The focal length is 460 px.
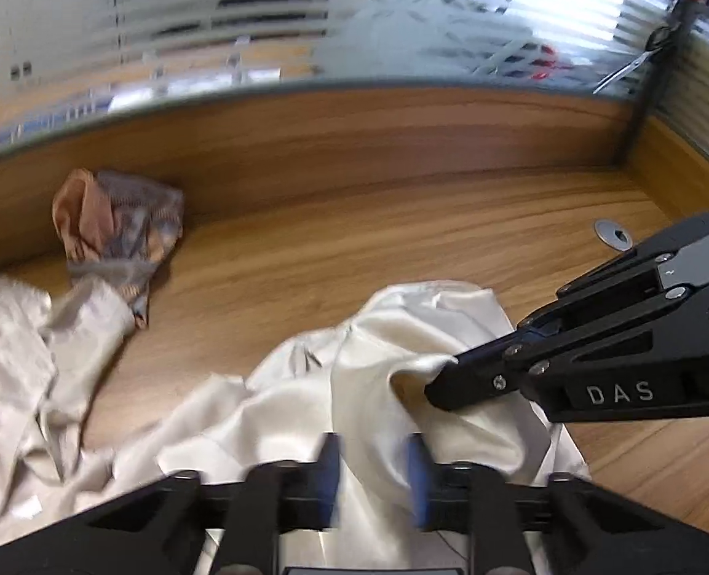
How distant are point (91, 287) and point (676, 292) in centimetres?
43.9

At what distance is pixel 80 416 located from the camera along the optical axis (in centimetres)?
31.0

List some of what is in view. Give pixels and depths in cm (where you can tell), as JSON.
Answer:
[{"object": "cable grommet", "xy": [613, 234]}, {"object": "cream satin garment", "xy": [387, 352]}, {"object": "wooden desk", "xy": [387, 230], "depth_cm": 50.0}]

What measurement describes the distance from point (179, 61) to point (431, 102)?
27.9 cm

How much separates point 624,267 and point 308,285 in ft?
1.013

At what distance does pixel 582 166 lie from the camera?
670 mm

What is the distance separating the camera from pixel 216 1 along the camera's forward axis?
0.332 metres

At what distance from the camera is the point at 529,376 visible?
0.135 metres

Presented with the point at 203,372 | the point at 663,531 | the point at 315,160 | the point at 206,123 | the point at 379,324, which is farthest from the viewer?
the point at 315,160

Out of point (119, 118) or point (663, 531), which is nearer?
point (663, 531)

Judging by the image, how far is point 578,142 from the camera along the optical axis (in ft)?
2.055

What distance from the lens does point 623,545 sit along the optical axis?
5.6cm

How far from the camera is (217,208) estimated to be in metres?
0.492

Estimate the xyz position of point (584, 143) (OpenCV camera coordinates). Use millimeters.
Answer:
(355, -236, 630)

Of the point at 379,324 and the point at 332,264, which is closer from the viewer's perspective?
the point at 379,324

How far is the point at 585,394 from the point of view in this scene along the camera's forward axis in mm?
117

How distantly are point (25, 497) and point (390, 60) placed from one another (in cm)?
52.6

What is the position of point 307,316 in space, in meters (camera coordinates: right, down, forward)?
(-0.042, 0.026, 0.410)
